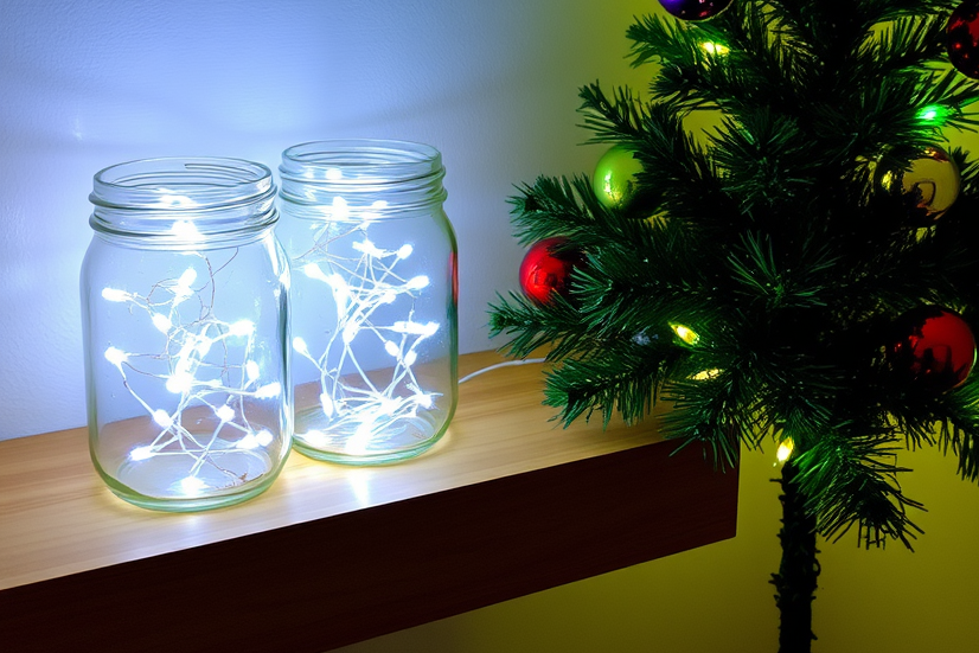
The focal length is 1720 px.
The white led light cluster at (194, 376) and the small artificial christmas tree at (831, 119) sit about 32.8 cm from each other.
In this image, the depth of the glass mason jar at (187, 332) is roughly 82.6 cm.
Measured in 3D, the distance from the tree trunk at (794, 616) to the glass mason jar at (187, 332) is 37.0 cm.
The tree trunk is at a depth of 95.3 cm.
A string stretched from pixel (926, 37) to pixel (228, 341) would measure 36.9 cm.
The straight-line distance between pixel (351, 79) and pixel (578, 512) is 26.7 cm.
From the viewpoint of this photo, the small artificial christmas tree is 80.2 cm away.
